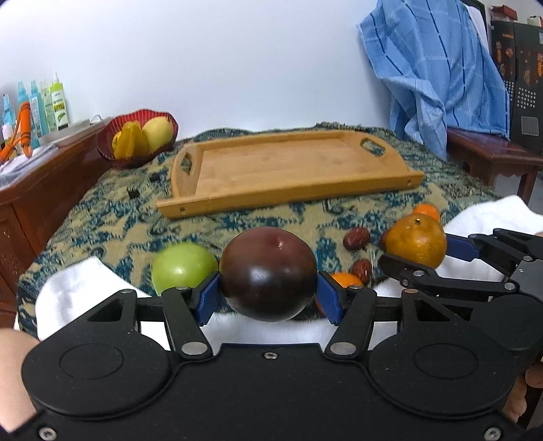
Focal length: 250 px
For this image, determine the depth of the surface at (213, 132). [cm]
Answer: 66.0 cm
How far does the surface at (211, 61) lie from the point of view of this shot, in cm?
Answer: 67.7 cm
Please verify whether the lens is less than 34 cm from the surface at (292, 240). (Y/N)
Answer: Y
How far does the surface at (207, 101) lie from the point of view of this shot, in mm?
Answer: 741 mm
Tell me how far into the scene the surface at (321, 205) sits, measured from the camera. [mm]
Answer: 322 mm
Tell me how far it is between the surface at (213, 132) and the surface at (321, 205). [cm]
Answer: 45.6 cm
